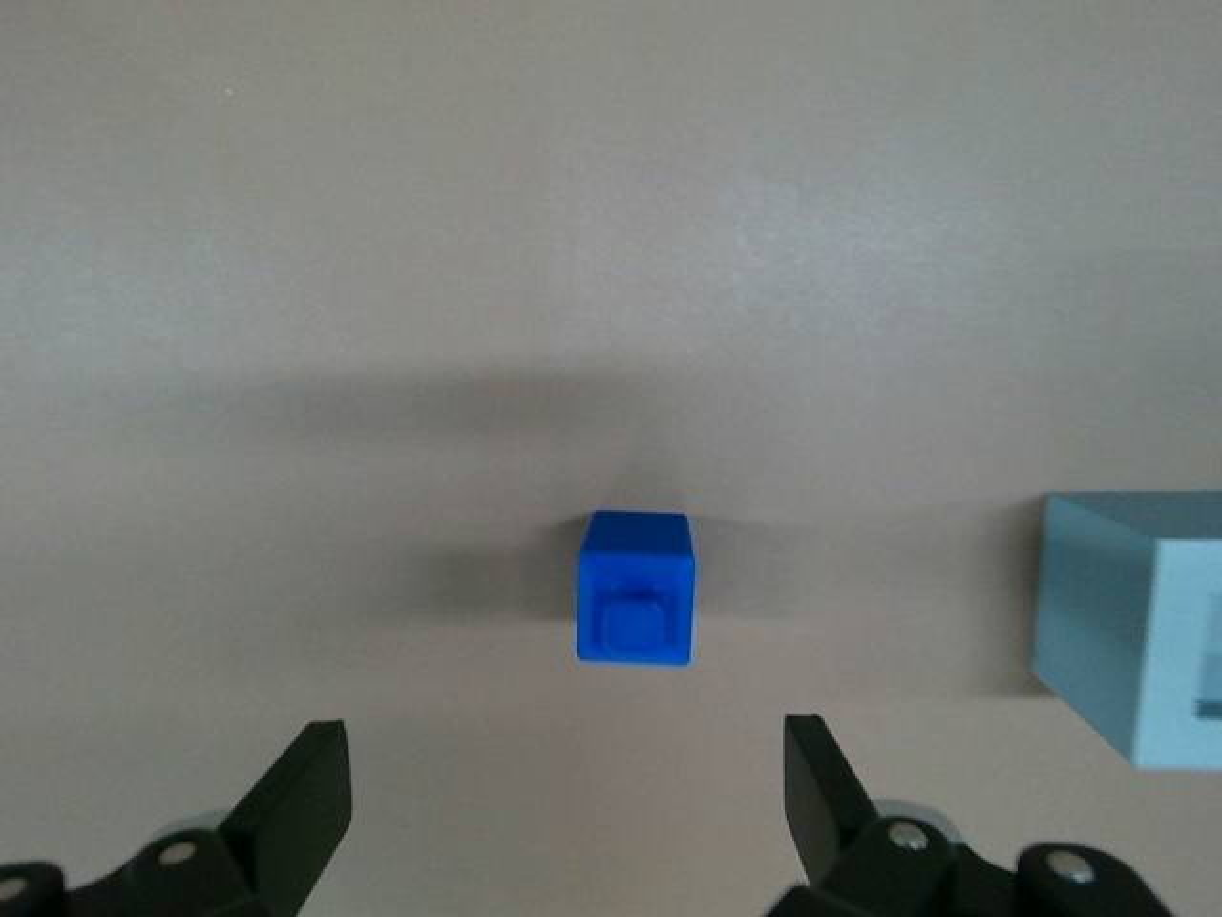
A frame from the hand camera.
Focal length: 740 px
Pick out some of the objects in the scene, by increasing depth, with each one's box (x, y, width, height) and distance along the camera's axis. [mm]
- blue block: [1033, 491, 189, 279]; 279 mm
- blue block: [577, 510, 120, 157]; 287 mm

